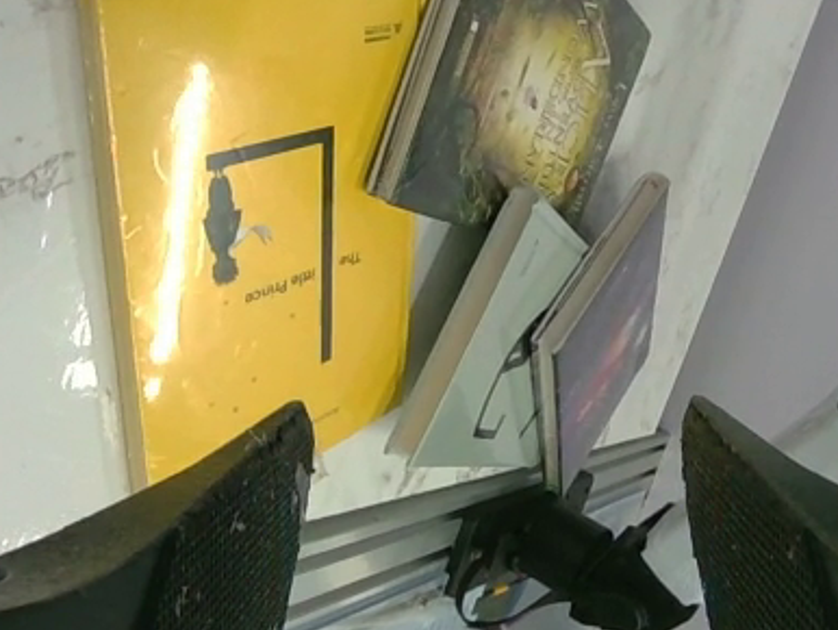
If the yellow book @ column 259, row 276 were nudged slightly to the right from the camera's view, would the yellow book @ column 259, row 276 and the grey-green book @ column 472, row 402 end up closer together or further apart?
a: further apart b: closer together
b
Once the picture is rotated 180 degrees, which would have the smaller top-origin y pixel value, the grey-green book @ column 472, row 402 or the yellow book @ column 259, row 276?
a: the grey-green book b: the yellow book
a
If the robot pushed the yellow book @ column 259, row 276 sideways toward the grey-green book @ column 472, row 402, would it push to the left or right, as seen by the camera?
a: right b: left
a
